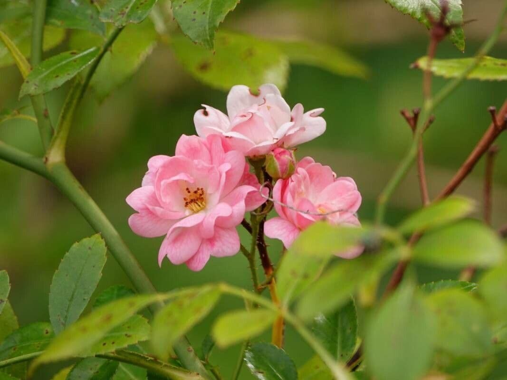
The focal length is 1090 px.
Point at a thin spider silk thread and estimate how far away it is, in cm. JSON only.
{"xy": [294, 208], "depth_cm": 33.2}
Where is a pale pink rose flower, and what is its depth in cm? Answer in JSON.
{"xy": [195, 200], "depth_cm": 35.1}
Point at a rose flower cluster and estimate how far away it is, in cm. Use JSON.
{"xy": [229, 185], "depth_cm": 34.5}
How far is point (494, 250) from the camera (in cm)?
24.1
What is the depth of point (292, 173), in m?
0.343
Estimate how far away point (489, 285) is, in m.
0.251
